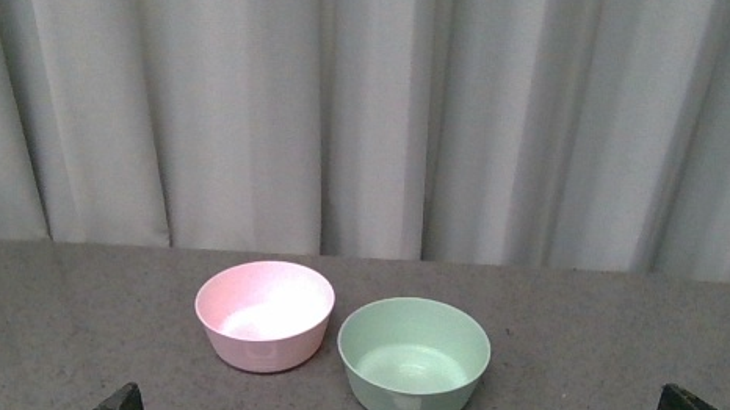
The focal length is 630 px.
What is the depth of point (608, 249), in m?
0.69
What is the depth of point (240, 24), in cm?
56.9
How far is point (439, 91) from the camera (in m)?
0.63
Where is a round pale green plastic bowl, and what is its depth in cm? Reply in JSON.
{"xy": [414, 354], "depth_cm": 53.7}
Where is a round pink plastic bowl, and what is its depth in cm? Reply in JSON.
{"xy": [263, 312], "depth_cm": 59.2}
